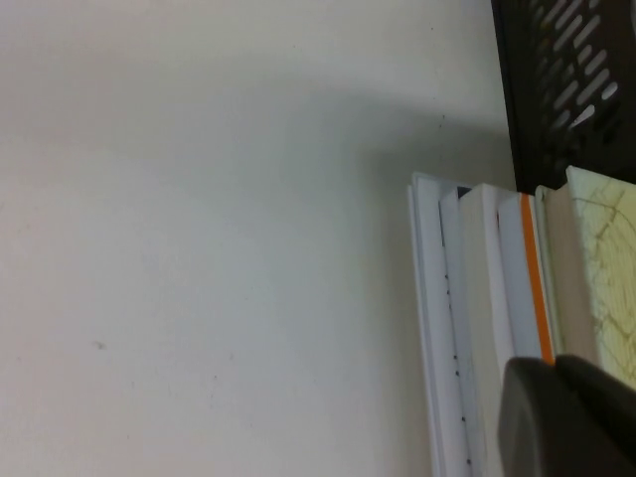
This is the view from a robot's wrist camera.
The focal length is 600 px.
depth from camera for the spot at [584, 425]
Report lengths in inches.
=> It's roughly 3.3 in from the lens.
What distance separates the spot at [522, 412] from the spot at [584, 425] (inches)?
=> About 0.6 in.
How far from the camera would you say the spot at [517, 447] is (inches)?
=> Somewhere near 4.1 in.
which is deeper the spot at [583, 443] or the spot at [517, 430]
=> The spot at [517, 430] is the more distant one.
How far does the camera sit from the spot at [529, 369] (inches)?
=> Around 4.1 in.
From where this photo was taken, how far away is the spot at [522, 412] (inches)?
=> 3.9 in from the camera.
